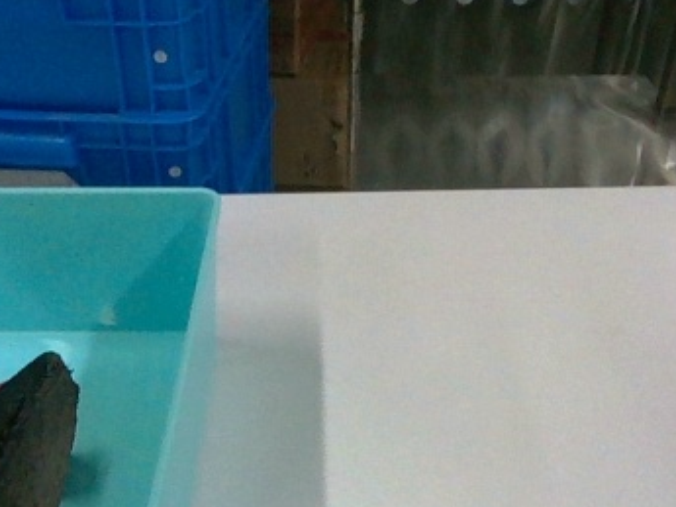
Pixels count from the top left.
**Question:** Give me the range from the camera to the surface at (377,376). A rough figure will do.
**Answer:** 48cm

**Question:** Next, the distance between the surface at (34,378) and the surface at (377,376). A rough figure will do.
**Answer:** 40cm

**Question:** I need to know which is nearer the camera, the surface at (34,378) or the surface at (592,398).
**Answer:** The surface at (34,378)

**Question:** How far is the surface at (598,292) beyond the surface at (557,488) as seen from the camera? A rough figure will do.
**Answer:** 14cm

**Question:** At what distance from the camera does the surface at (134,306) appear? A rough figure will do.
**Answer:** 48cm

**Question:** Camera-to-surface at (222,425) range? A rough figure will do.
**Answer:** 44cm

